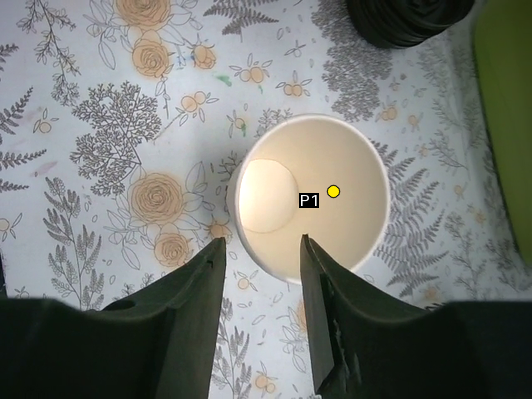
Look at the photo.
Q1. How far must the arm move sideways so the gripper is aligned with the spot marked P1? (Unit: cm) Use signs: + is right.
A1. +4.7

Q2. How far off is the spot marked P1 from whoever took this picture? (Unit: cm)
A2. 22.7

